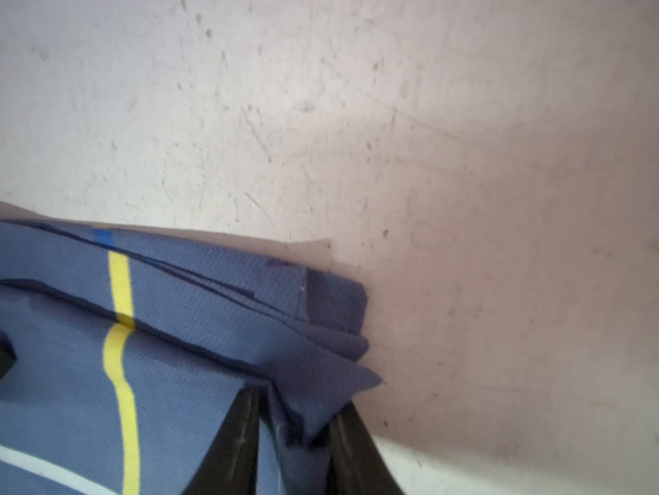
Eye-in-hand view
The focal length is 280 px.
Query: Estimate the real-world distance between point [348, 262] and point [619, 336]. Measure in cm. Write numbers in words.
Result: Seven centimetres.
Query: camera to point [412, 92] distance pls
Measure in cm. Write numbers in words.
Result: Eight centimetres.
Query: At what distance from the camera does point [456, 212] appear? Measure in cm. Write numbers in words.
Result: Eight centimetres.
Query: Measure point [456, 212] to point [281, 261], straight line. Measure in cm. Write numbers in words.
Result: Five centimetres.
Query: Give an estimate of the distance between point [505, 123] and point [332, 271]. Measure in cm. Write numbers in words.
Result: Six centimetres.
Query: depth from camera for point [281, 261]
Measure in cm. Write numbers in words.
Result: Nine centimetres.
